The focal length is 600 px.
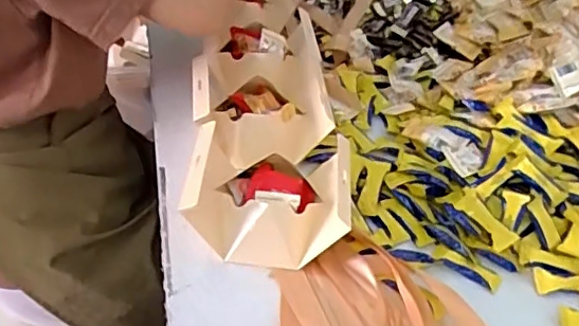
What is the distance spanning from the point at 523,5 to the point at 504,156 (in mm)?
374

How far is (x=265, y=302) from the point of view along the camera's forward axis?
1.727 ft

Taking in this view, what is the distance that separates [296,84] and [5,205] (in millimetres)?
376

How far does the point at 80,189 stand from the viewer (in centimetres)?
72.5

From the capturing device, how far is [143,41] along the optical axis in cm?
136.4

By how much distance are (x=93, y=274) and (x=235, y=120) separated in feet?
0.834

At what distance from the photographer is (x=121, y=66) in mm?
1350

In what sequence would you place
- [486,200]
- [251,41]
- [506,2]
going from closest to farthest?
[486,200] < [251,41] < [506,2]

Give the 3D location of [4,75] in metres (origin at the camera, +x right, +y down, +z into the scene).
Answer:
(-0.311, -0.095, 0.652)

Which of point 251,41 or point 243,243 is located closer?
point 243,243

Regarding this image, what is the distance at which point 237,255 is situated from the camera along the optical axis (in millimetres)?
567

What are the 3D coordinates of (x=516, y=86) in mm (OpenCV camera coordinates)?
(284, -96, 775)

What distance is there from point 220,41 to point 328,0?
0.768 ft

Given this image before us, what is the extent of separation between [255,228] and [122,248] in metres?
0.241

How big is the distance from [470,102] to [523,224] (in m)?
0.192

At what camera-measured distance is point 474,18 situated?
929 mm

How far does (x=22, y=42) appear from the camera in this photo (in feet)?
2.107

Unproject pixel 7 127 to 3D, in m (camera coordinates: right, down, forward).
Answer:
(-0.317, -0.040, 0.670)

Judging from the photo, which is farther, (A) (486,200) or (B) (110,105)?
(B) (110,105)

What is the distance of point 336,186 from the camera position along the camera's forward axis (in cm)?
58.5

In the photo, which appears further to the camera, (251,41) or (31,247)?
(251,41)

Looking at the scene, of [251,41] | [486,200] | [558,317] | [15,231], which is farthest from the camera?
[251,41]

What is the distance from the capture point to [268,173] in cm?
60.0
